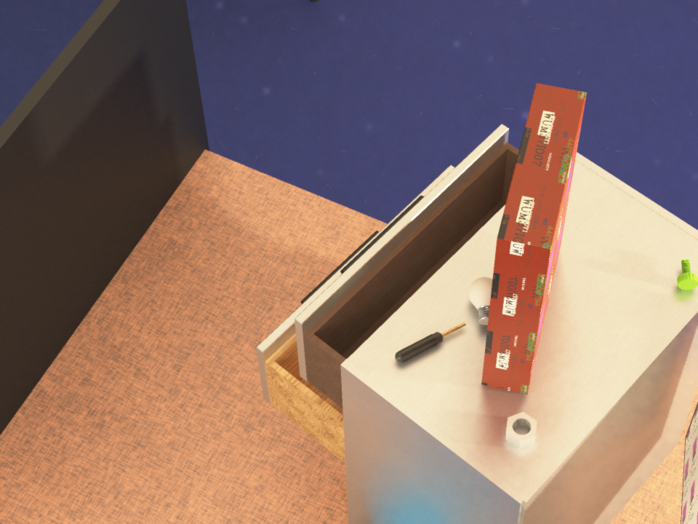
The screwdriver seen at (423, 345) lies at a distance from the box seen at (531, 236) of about 0.30 metres.
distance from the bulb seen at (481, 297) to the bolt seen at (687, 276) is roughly 0.24 metres
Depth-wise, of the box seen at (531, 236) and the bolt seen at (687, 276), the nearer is the box.
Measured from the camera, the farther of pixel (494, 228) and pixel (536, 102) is pixel (494, 228).
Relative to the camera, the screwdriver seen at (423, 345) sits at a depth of 1.71 metres.
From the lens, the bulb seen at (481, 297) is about 1.73 metres away.
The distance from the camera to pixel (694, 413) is 1.95 metres.
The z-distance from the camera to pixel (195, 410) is 2.22 metres.
